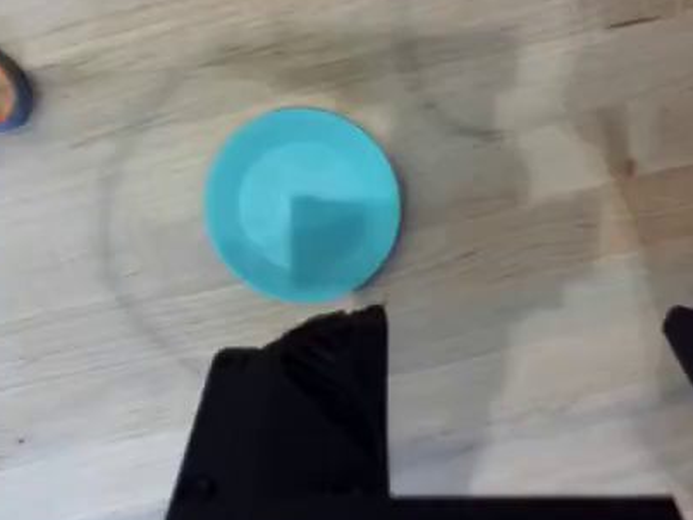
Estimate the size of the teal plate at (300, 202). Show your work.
Actual size ~ 11.4 cm
Edges: (205, 204), (399, 204)
Size in pixels = 399 - 205 = 194 px
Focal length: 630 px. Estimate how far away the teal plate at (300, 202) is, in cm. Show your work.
Depth = focal length * actual size / size in pixels = 630 * 11.4 / 194 = 37.0 cm
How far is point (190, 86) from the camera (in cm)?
36.1
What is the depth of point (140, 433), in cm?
40.1
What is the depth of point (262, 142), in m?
0.364
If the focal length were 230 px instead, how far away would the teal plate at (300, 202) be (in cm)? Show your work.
Depth = focal length * actual size / size in pixels = 230 * 11.4 / 194 = 13.5 cm
